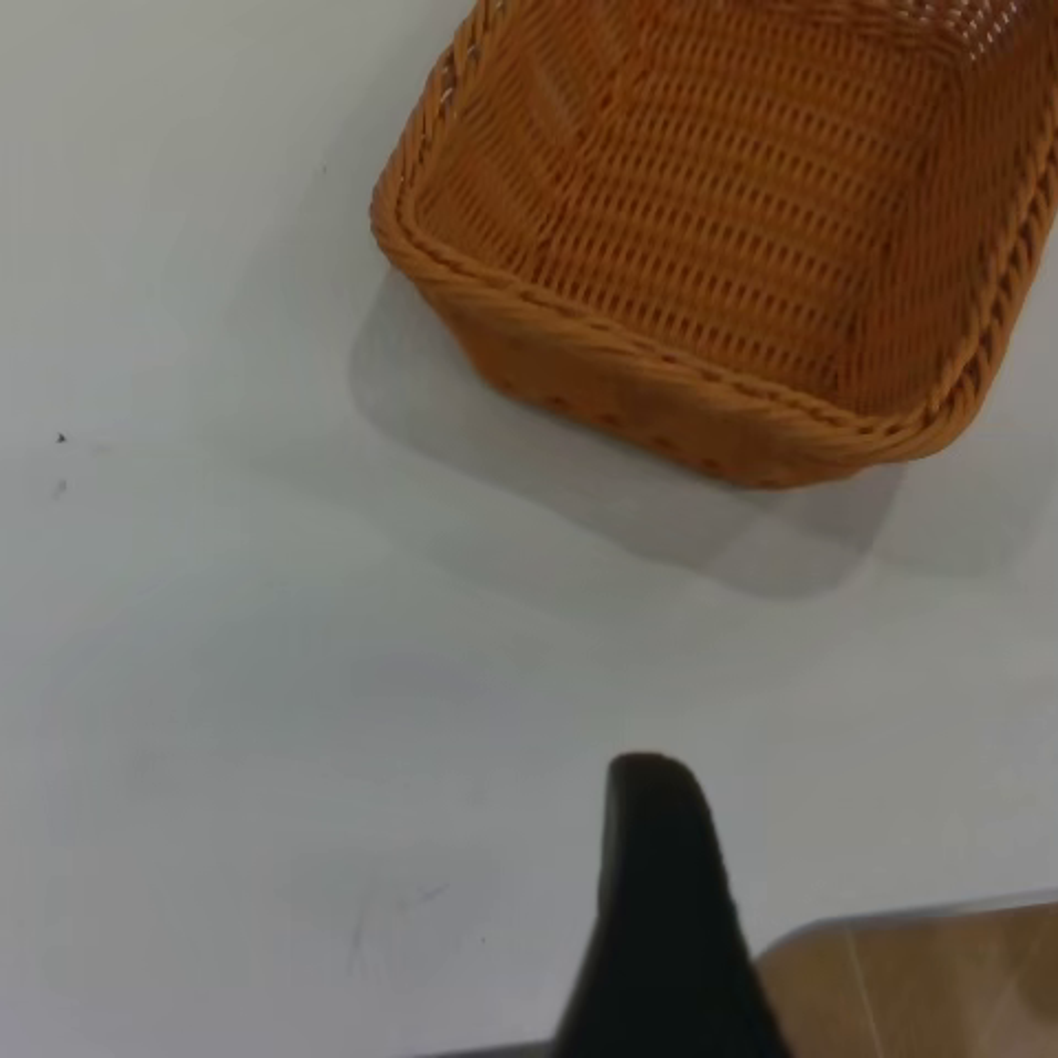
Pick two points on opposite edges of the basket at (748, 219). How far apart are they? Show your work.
Physical size ~ 20.1 cm
Edge pixels: (380, 244), (1043, 244)
Size in the image = 1043 - 380 = 663 px
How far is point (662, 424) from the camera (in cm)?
45.1
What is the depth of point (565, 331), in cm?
40.3
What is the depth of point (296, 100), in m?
0.579
